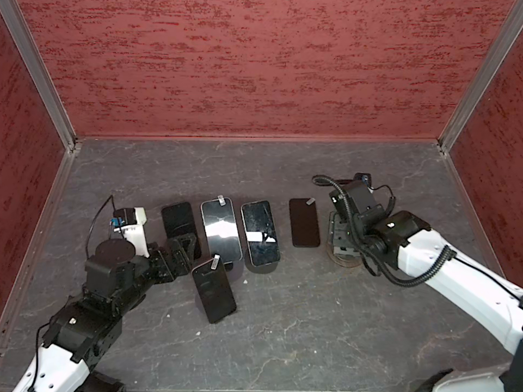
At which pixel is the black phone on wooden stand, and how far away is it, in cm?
(178, 222), 91.6 cm
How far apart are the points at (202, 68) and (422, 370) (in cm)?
88.0
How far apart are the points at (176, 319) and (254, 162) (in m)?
0.501
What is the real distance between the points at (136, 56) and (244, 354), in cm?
77.2
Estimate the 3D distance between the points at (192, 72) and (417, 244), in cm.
74.1
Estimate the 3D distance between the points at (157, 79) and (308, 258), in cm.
62.9
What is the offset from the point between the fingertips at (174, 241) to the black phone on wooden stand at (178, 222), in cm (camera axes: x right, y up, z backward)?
-1.5, 2.3, -14.0
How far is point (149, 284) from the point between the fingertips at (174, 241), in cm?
12.9
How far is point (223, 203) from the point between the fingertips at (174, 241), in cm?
17.2
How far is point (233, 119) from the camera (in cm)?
120.8
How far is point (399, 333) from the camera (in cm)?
87.4
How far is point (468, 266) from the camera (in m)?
0.515
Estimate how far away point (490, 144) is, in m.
1.066
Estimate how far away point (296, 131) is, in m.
1.249
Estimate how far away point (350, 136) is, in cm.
126.8
